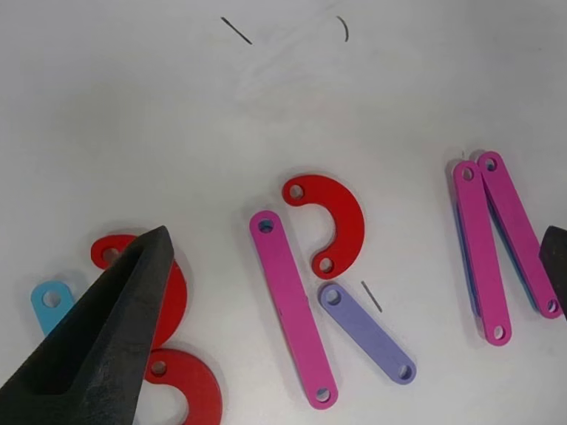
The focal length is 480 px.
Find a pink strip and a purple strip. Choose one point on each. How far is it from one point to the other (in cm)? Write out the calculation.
Pink strip: at (293, 307), depth: about 29.9 cm
Purple strip: at (367, 332), depth: about 31.5 cm
Offset across the image: about 5.1 cm
Depth offset = 31.5 - 29.9 = 1.6 cm
Distance = sqrt(offset across the image^2 + depth offset^2) = sqrt(5.1^2 + 1.6^2) = 5.3 cm
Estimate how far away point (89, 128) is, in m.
0.280
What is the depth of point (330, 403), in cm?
30.5
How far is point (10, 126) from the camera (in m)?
0.270
